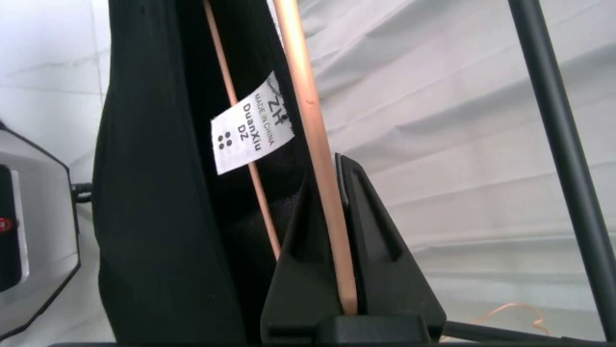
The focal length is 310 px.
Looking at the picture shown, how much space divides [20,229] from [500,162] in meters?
1.268

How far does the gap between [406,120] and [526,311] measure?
2.385 feet

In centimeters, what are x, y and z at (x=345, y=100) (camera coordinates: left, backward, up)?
(-18.4, -145.8, 34.3)

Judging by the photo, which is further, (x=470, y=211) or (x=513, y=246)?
(x=470, y=211)

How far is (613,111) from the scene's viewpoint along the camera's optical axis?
74.2 cm

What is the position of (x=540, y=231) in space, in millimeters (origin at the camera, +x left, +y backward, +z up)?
(-660, -866, -162)

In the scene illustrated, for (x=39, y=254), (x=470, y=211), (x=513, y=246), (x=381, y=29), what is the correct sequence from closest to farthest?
1. (x=39, y=254)
2. (x=513, y=246)
3. (x=470, y=211)
4. (x=381, y=29)

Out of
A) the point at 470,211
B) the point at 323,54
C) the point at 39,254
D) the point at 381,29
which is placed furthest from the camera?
the point at 323,54

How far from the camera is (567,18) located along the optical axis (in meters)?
0.796

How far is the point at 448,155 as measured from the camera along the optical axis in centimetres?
109.7

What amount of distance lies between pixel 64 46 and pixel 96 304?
0.822 meters

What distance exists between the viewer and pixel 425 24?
1.103 m

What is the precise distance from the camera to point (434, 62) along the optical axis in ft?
3.612

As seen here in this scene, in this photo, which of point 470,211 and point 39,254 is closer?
point 39,254

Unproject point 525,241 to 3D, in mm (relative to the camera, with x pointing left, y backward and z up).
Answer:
(-636, -894, -195)

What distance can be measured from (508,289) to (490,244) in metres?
0.136

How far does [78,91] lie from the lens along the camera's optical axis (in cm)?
100.2

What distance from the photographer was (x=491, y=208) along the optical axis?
38.68 inches

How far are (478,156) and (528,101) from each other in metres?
0.213

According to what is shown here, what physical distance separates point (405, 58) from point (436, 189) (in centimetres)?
51.1

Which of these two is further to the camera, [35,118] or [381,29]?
[381,29]

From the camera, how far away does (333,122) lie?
1509mm

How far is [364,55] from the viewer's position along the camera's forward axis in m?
1.305
